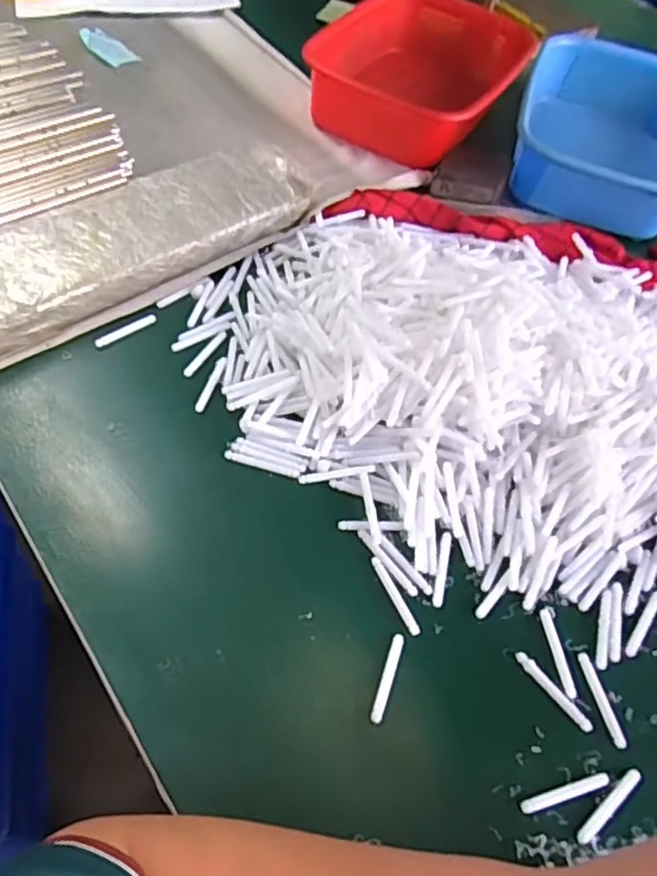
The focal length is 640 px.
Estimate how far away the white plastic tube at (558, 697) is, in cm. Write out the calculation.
Opposite edges: (516, 653), (592, 731)
Physical size ≈ 7.2 cm
Size in pixels = sqrt((592 - 516)^2 + (731 - 653)^2) = 109 px
Distance from the camera = focal length * physical size / size in pixels = 640 * 7.2 / 109 = 42.3 cm
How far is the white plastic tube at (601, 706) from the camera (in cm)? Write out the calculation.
Opposite edges: (580, 653), (623, 749)
Physical size ≈ 6.9 cm
Size in pixels = sqrt((623 - 580)^2 + (749 - 653)^2) = 105 px
Distance from the camera = focal length * physical size / size in pixels = 640 * 6.9 / 105 = 42.1 cm
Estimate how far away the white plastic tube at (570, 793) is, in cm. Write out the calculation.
Opposite edges: (520, 810), (610, 777)
Physical size ≈ 5.8 cm
Size in pixels = sqrt((610 - 520)^2 + (810 - 777)^2) = 96 px
Distance from the camera = focal length * physical size / size in pixels = 640 * 5.8 / 96 = 38.7 cm
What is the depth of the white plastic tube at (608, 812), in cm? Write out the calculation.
Opposite edges: (636, 769), (580, 844)
Physical size ≈ 5.7 cm
Size in pixels = sqrt((636 - 580)^2 + (844 - 769)^2) = 94 px
Distance from the camera = focal length * physical size / size in pixels = 640 * 5.7 / 94 = 38.8 cm
